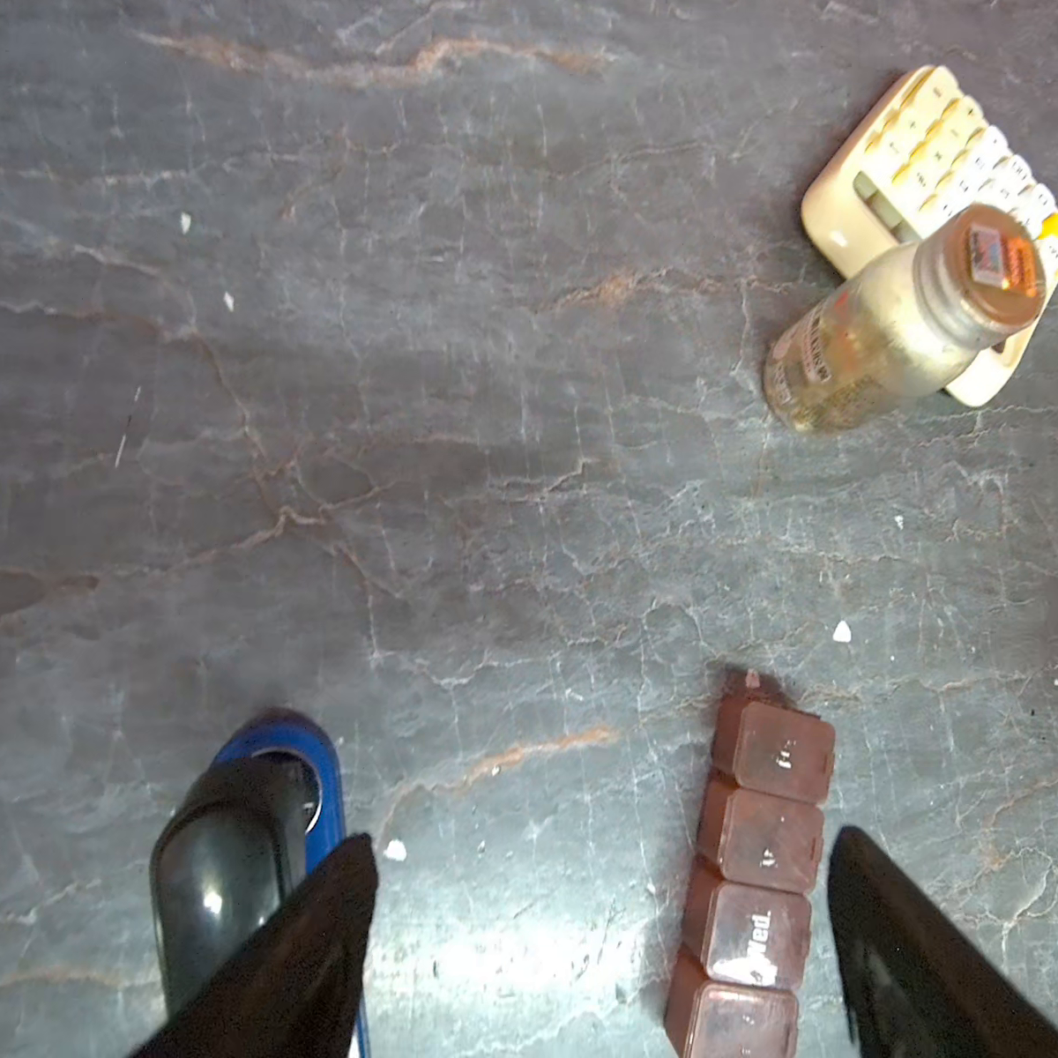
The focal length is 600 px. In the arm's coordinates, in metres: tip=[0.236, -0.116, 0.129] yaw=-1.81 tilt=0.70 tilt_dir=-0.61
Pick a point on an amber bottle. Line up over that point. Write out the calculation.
Amber bottle: at (889, 338)
Going straight down, the gripper lands at: (492, 745)
Offset right in the picture ~ 0.120 m
Offset up in the picture ~ 0.128 m
Picture right, in the arm's axes = (cos(yaw), sin(yaw)) = (cos(-1.81), sin(-1.81)) = (-0.237, -0.972)
Picture up, in the arm's axes = (-sin(yaw), cos(yaw)) = (0.972, -0.237)
Move = offset right * picture right + offset up * picture up = 0.120 * (-0.237, -0.972) + 0.128 * (0.972, -0.237) = (0.096, -0.147) m
New position = tip + move = (0.236, -0.116) + (0.096, -0.147) = (0.332, -0.263) m
Length of the move = sqrt(0.096**2 + (-0.147)**2) = 0.176 m
Lined up before the move (within 0.02 m)? 0.176 >= 0.02, so no
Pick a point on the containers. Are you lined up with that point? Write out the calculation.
Containers: at (765, 843)
Going straight down, the gripper lands at: (492, 745)
Offset right in the picture ~ 0.094 m
Offset up in the picture ~ -0.033 m
Picture right, in the arm's axes = (cos(yaw), sin(yaw)) = (cos(-1.81), sin(-1.81)) = (-0.237, -0.972)
Picture up, in the arm's axes = (-sin(yaw), cos(yaw)) = (0.972, -0.237)
Move = offset right * picture right + offset up * picture up = 0.094 * (-0.237, -0.972) + (-0.033) * (0.972, -0.237) = (-0.054, -0.084) m
New position = tip + move = (0.236, -0.116) + (-0.054, -0.084) = (0.182, -0.200) m
Length of the move = sqrt((-0.054)**2 + (-0.084)**2) = 0.100 m
Lined up (within 0.02 m)? 0.100 >= 0.02, so no
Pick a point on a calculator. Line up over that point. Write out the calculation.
Calculator: at (935, 175)
Going straight down, the gripper lands at: (492, 745)
Offset right in the picture ~ 0.199 m
Offset up in the picture ~ 0.238 m
Picture right, in the arm's axes = (cos(yaw), sin(yaw)) = (cos(-1.81), sin(-1.81)) = (-0.237, -0.972)
Picture up, in the arm's axes = (-sin(yaw), cos(yaw)) = (0.972, -0.237)
Move = offset right * picture right + offset up * picture up = 0.199 * (-0.237, -0.972) + 0.238 * (0.972, -0.237) = (0.184, -0.250) m
New position = tip + move = (0.236, -0.116) + (0.184, -0.250) = (0.420, -0.366) m
Length of the move = sqrt(0.184**2 + (-0.250)**2) = 0.310 m
Lined up before the move (within 0.02 m)? 0.310 >= 0.02, so no
